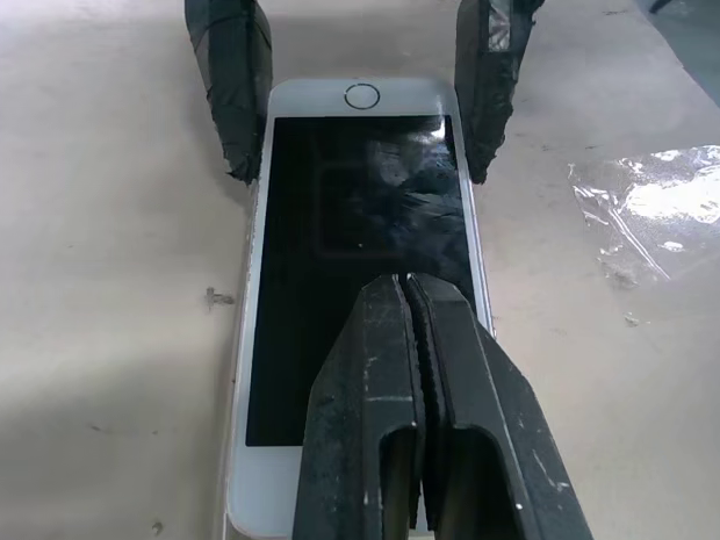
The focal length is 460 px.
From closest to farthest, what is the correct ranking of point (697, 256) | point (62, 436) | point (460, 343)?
point (460, 343) < point (62, 436) < point (697, 256)

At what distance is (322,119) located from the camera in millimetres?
132

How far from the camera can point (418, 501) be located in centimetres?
6.6

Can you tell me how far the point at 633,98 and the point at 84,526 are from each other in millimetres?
185

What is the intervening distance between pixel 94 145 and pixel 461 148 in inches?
4.10

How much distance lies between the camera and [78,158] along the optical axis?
0.419 feet

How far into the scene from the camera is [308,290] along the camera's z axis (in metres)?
0.107

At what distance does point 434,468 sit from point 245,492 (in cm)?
3.8

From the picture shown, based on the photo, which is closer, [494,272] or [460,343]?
[460,343]

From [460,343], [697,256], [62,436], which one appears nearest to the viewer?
[460,343]

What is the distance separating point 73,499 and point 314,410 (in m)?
0.060

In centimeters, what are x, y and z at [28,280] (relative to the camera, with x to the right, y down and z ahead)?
(-7.9, 0.2, 10.8)

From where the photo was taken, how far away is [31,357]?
99 mm

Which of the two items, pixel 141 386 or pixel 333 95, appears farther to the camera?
pixel 333 95

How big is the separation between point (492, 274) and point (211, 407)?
72mm

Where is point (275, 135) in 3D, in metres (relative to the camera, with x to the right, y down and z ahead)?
(-0.023, -0.037, 0.127)

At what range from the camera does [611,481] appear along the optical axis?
89mm

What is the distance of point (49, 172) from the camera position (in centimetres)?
12.5

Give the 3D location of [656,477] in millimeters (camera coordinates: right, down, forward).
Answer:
(59, 42, 90)

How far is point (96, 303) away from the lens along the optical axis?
0.106 m

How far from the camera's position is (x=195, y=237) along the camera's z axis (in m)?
0.117

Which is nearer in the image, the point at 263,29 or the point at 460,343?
the point at 460,343
